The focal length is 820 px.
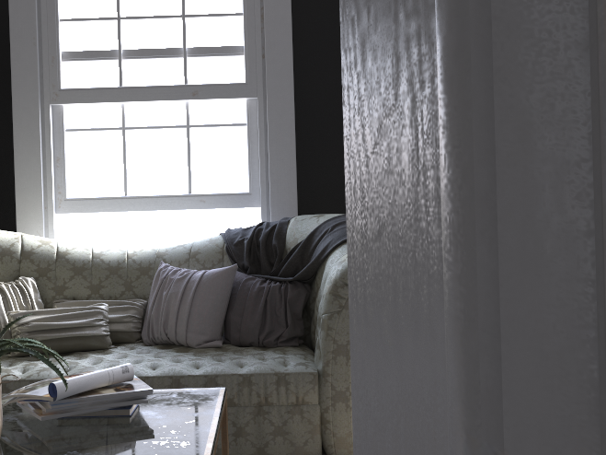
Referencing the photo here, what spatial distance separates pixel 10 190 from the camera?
5367 millimetres

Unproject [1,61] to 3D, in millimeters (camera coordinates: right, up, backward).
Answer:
(-2017, 1110, -5336)

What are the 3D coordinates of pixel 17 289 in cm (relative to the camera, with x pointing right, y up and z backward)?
(-159, -35, -447)

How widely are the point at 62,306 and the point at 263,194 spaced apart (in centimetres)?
149

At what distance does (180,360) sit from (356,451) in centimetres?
387

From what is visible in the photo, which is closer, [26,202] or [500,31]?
[500,31]

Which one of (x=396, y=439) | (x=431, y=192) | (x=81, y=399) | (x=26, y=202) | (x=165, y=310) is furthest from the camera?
(x=26, y=202)

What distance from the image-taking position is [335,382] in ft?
12.5

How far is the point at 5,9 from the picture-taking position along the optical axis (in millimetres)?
5328

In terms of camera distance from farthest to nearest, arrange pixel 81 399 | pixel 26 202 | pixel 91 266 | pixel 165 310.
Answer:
pixel 26 202
pixel 91 266
pixel 165 310
pixel 81 399

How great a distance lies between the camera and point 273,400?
381cm

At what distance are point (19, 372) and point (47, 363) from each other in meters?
1.92

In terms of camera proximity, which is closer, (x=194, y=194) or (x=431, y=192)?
(x=431, y=192)

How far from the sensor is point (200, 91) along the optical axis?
17.4ft

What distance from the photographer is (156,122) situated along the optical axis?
17.6 feet

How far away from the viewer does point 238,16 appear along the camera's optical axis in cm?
532

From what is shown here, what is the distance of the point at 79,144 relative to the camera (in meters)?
5.35

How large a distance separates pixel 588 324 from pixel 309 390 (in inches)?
146

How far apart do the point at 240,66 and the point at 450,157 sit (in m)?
5.25

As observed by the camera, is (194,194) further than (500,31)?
Yes

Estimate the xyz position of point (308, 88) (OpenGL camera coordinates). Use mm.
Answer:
(36, 925, -5438)

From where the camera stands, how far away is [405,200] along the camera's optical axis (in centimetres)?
24

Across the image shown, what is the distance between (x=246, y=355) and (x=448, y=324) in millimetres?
4031
